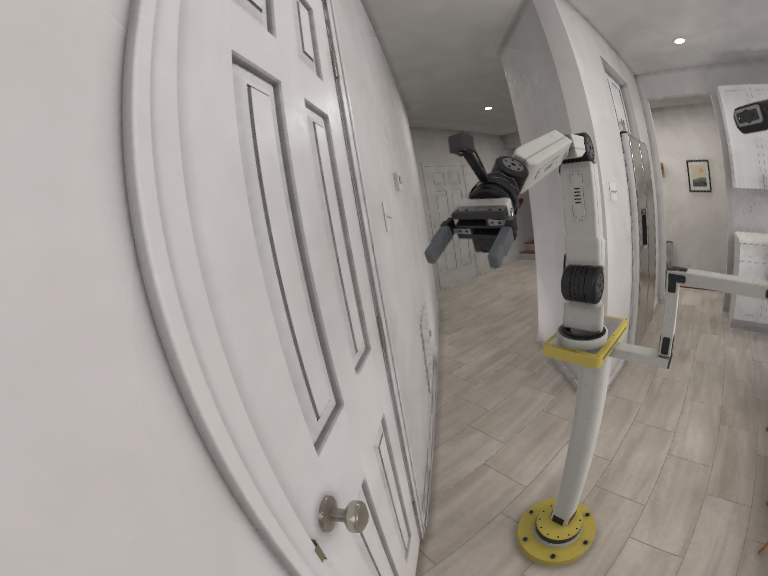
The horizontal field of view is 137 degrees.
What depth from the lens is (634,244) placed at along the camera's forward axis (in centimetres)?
190.3

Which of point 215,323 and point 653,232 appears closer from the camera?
point 215,323

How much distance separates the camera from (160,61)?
175 mm

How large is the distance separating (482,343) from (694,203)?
445.9cm

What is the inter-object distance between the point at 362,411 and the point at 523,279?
499.9 centimetres

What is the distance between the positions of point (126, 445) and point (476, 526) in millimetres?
1525

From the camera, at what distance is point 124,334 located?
0.538 feet

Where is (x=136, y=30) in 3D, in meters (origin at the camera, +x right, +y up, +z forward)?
(-0.194, 0.202, 0.137)

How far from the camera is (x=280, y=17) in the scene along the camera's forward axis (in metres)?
0.41

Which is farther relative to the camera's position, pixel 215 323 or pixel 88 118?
pixel 215 323

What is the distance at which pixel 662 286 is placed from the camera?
9.260ft

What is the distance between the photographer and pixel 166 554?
0.14 m

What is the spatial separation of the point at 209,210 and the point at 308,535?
1.379 ft

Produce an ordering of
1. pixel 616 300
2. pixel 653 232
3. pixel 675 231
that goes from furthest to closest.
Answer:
pixel 675 231
pixel 653 232
pixel 616 300

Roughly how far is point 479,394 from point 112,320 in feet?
7.80

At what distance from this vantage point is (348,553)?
43.5cm

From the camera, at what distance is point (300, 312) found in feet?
1.45

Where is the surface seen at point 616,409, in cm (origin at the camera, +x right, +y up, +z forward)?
(152.2, -79.5, 160.5)

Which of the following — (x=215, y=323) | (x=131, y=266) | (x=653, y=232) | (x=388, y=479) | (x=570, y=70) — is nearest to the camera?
(x=131, y=266)

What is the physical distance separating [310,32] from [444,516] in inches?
74.49

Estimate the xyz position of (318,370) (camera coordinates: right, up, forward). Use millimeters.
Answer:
(-101, -127, 474)

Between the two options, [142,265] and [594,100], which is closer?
[142,265]

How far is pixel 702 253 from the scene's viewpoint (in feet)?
11.03
